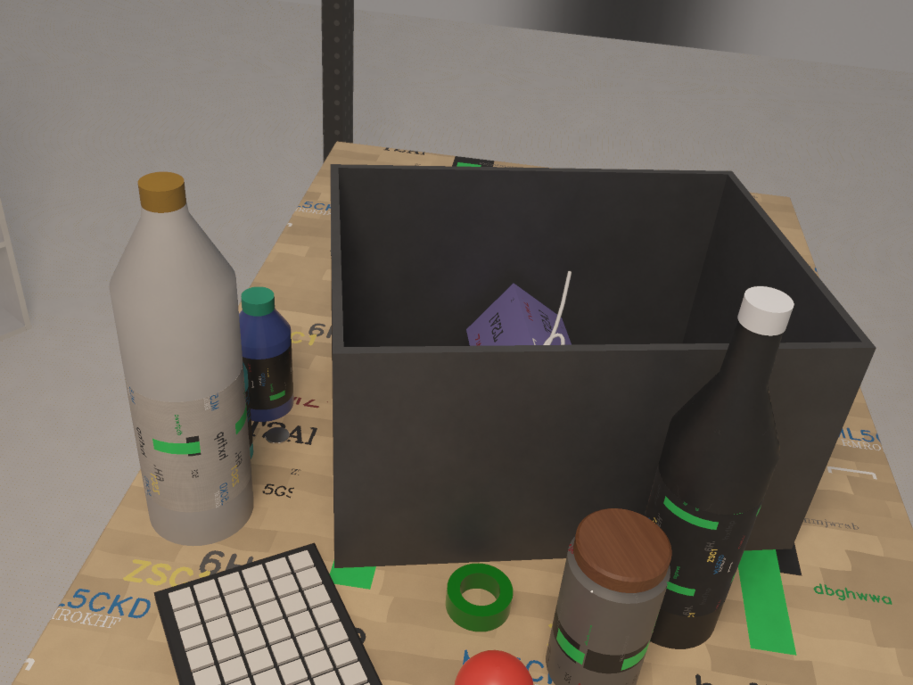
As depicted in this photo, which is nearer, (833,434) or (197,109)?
(833,434)

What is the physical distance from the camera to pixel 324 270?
1.127 m

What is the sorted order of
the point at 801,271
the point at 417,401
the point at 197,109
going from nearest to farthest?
the point at 417,401 → the point at 801,271 → the point at 197,109

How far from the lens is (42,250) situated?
9.176 ft

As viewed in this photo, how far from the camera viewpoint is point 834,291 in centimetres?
294.4

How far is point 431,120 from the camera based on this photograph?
384.0 centimetres

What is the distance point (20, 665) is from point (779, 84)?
164.63 inches

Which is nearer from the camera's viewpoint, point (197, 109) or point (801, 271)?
point (801, 271)

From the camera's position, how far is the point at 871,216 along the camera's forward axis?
3.408 meters

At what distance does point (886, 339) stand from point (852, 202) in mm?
944

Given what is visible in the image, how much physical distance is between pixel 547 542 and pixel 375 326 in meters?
0.321

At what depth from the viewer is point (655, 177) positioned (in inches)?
35.70

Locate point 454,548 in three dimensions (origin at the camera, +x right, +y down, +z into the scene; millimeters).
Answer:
(-2, 170, 757)

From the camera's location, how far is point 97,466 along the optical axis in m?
2.072

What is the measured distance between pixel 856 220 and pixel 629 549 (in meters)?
3.132

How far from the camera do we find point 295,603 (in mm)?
702

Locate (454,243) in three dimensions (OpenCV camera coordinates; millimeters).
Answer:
(-2, -99, 924)
